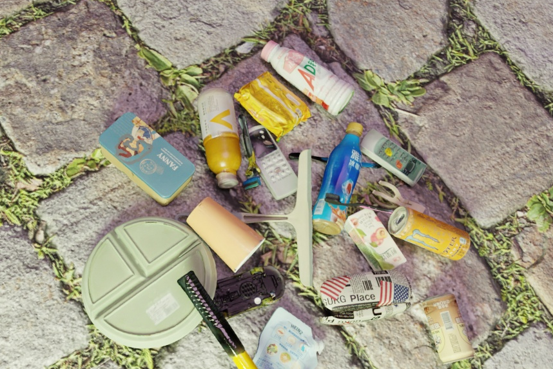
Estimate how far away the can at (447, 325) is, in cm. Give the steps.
Endpoints: (436, 296), (458, 361)
Real span ≈ 12.0 cm
Span in the image = √((458 − 436)² + (361 − 296)²) = 69 px
Focal length ≈ 590 px
Distance from the camera = focal length × real span / span in the image = 590 × 12.0 / 69 = 102.6 cm
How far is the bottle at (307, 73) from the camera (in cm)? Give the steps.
Endpoints: (265, 45), (347, 104)
Real span ≈ 20.1 cm
Span in the image = √((347 − 265)² + (104 − 45)²) = 101 px
Distance from the camera = focal length × real span / span in the image = 590 × 20.1 / 101 = 117.4 cm
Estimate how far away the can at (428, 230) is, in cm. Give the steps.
Endpoints: (389, 217), (468, 249)
Real span ≈ 15.7 cm
Span in the image = √((468 − 389)² + (249 − 217)²) = 85 px
Distance from the camera = focal length × real span / span in the image = 590 × 15.7 / 85 = 109.0 cm
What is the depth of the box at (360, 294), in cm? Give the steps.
Endpoints: (323, 303), (411, 289)
Real span ≈ 15.6 cm
Span in the image = √((411 − 323)² + (303 − 289)²) = 89 px
Distance from the camera = focal length × real span / span in the image = 590 × 15.6 / 89 = 103.4 cm
